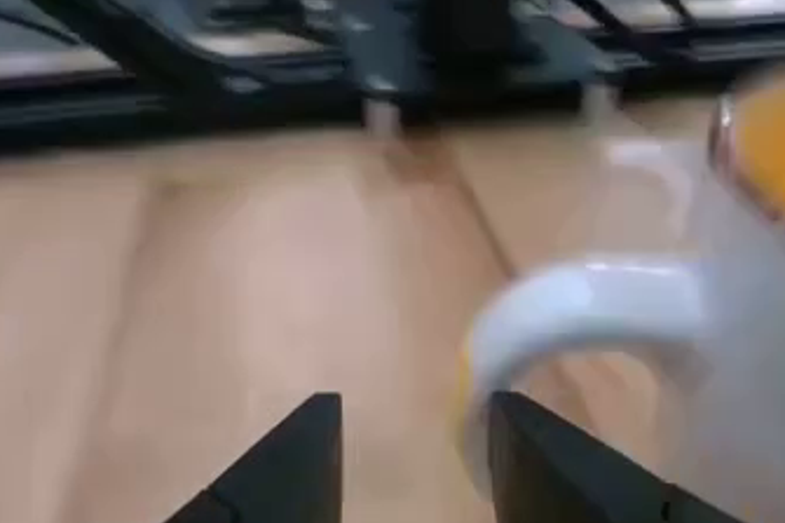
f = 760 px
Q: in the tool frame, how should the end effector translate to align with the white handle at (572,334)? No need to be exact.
Right by 2cm; up by 1cm.
